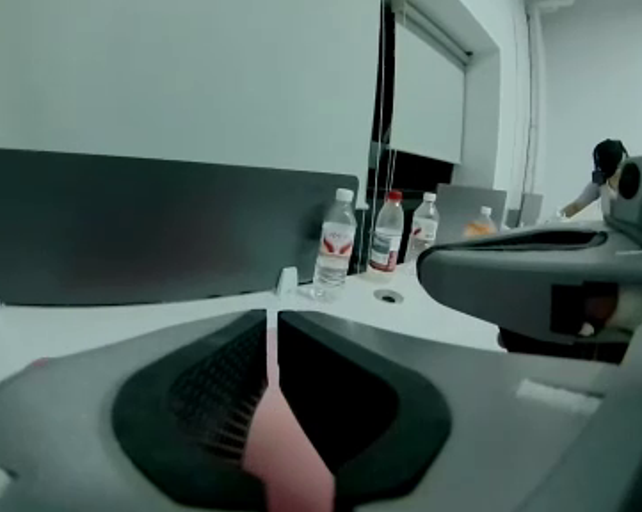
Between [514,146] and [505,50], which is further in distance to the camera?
[514,146]

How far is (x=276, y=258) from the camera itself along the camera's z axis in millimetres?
526

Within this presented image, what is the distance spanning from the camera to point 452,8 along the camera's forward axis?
0.798m

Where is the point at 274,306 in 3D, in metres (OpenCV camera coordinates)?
(-0.085, 0.098, 0.517)

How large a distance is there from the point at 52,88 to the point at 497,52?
189.5cm

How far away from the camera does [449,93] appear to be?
3.878ft

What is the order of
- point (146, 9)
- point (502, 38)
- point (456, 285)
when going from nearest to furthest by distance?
point (456, 285) → point (146, 9) → point (502, 38)

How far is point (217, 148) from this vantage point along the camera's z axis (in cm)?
54.6

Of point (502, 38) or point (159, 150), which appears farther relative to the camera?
point (502, 38)

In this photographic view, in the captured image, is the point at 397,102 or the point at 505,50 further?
the point at 505,50

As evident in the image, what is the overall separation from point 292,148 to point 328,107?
0.569 ft

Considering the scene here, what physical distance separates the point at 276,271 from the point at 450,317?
379mm

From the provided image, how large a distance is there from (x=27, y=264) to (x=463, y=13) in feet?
5.295

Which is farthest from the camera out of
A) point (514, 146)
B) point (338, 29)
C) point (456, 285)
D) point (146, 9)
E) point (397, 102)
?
point (514, 146)

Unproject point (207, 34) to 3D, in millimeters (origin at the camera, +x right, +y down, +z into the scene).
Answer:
(-241, -478, 421)

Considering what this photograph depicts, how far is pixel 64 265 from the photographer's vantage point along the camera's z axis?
300 mm

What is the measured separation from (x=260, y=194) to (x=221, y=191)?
0.072 meters

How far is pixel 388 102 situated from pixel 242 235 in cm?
80.7

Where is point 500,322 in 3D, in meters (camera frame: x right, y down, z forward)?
(0.071, 0.029, 0.103)

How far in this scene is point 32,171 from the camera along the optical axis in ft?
0.734

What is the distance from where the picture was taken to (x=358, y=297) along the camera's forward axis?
61.1cm

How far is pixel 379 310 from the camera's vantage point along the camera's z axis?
573 mm

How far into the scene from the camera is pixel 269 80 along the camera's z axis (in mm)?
557
